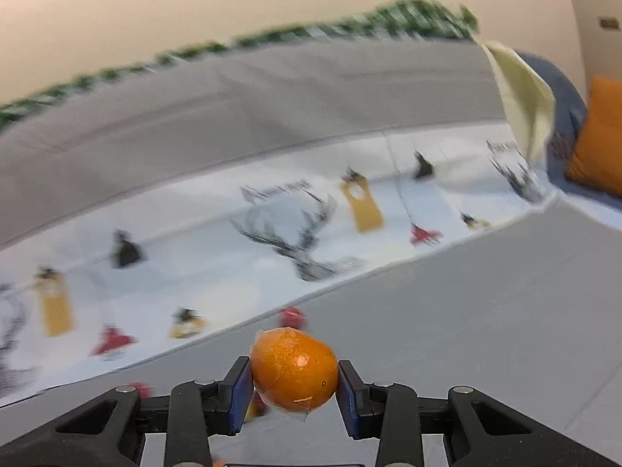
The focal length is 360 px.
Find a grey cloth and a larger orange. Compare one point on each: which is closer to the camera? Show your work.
Grey cloth: at (558, 315), depth ≈ 39.7 cm
Larger orange: at (294, 369), depth ≈ 12.4 cm
Compare the depths: 12.4 < 39.7
Closer to the camera: larger orange
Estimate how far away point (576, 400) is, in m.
0.278
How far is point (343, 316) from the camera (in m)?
0.508
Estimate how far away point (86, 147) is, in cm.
52.7
